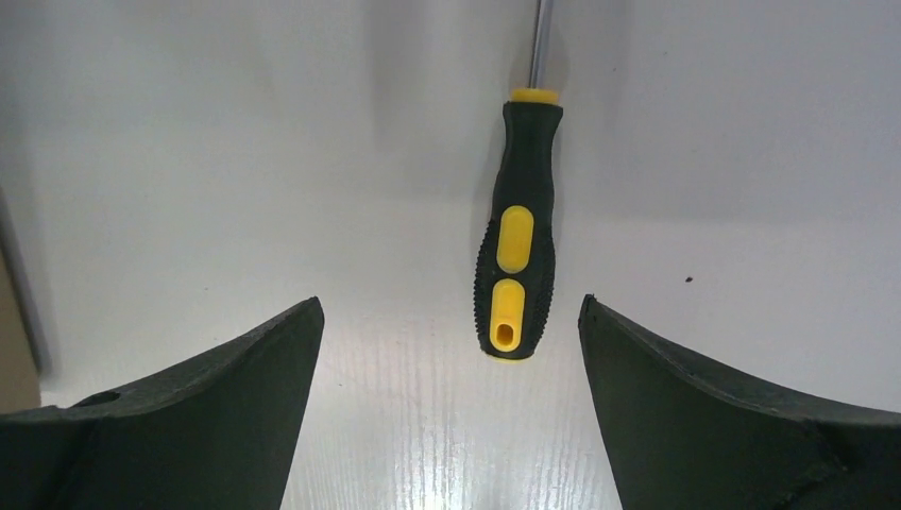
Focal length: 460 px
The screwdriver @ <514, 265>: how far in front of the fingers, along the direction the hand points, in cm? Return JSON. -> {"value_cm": 1.9}
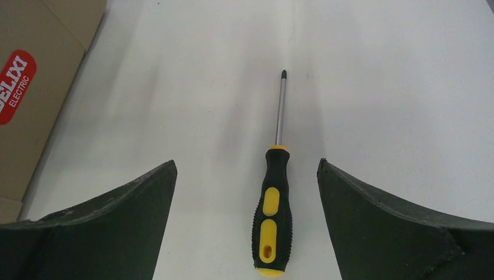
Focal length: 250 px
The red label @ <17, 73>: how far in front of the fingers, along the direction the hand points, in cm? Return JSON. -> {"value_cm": 11.5}
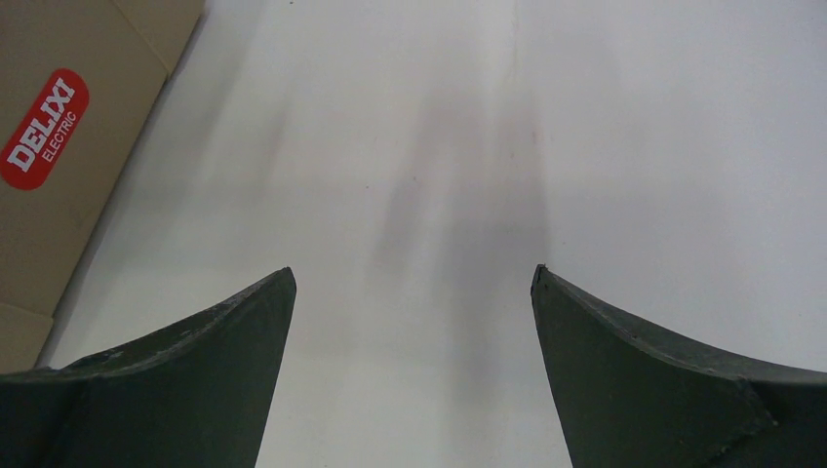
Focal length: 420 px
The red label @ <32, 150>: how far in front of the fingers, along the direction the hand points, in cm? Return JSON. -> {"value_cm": 9.6}
